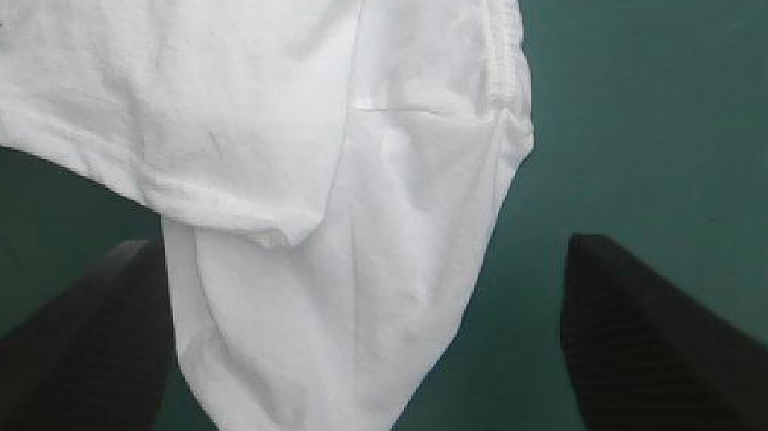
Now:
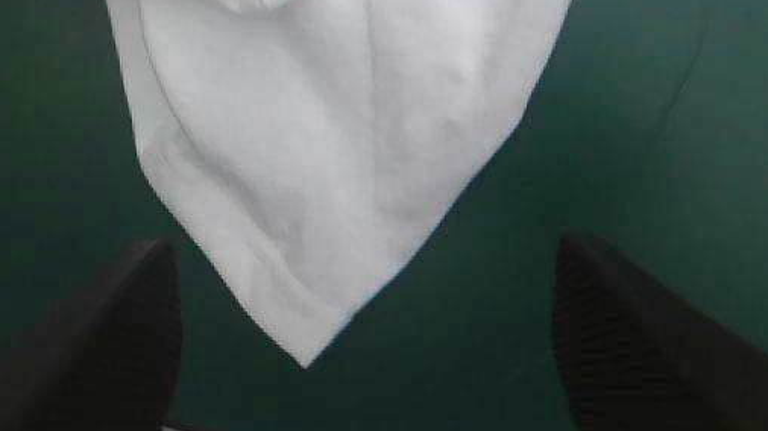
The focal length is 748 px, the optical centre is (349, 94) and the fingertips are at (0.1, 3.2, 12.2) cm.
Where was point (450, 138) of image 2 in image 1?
[409, 345]
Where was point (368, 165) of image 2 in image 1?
[350, 365]
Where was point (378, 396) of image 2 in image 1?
out of view
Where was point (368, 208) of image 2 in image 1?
[349, 400]
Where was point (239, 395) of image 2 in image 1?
out of view
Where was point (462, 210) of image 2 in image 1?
[418, 402]
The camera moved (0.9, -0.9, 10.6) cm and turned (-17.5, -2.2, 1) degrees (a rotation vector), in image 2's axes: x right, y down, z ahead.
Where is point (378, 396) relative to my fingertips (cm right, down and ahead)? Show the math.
In image 1: out of view, so can't triangulate
Depth by eye: about 23.2 cm
Right of the camera = (x - centre x) * depth / focal length = (378 - 349) * 23.2 / 748 = 0.9 cm
Down from the camera = (y - centre y) * depth / focal length = (396 - 94) * 23.2 / 748 = 9.4 cm
Offset = (right, down, depth) - fingertips = (0.9, 9.4, 23.2) - (0.1, 3.2, 12.2) = (0.8, 6.2, 11.0) cm
Between the fingers? no
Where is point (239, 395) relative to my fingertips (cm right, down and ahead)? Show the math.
In image 1: out of view, so can't triangulate
Depth by eye: about 24.4 cm
Right of the camera = (x - centre x) * depth / focal length = (239 - 349) * 24.4 / 748 = -3.6 cm
Down from the camera = (y - centre y) * depth / focal length = (395 - 94) * 24.4 / 748 = 9.8 cm
Offset = (right, down, depth) - fingertips = (-3.6, 9.8, 24.4) - (0.1, 3.2, 12.2) = (-3.7, 6.6, 12.2) cm
Between the fingers? no
